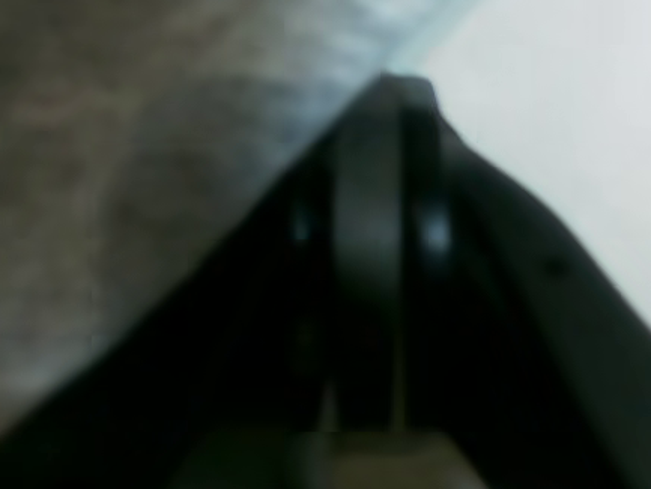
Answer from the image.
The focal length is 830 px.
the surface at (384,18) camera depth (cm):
11
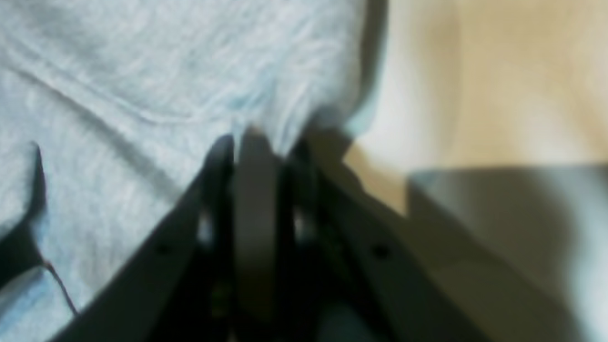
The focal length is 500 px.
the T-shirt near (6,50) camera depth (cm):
15
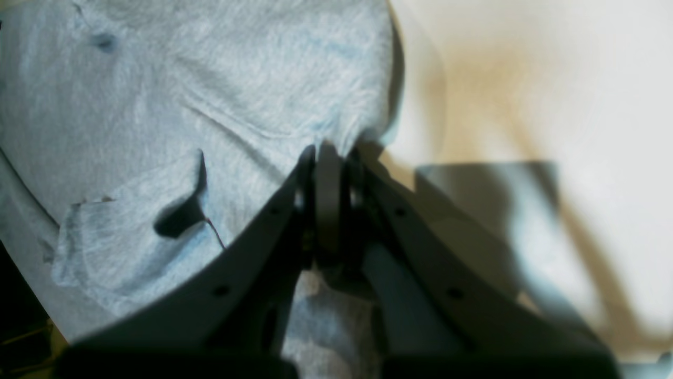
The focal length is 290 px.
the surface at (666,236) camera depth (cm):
8
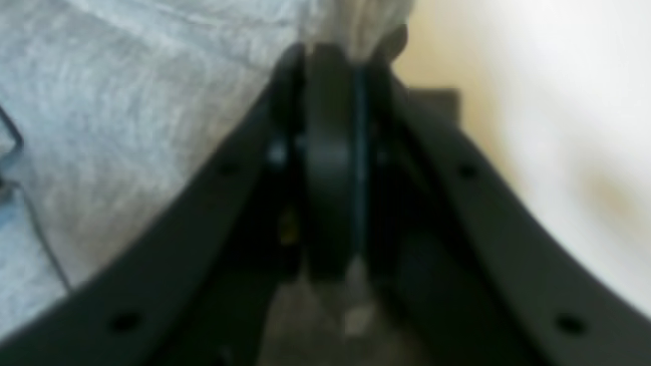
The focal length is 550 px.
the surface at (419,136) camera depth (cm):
9
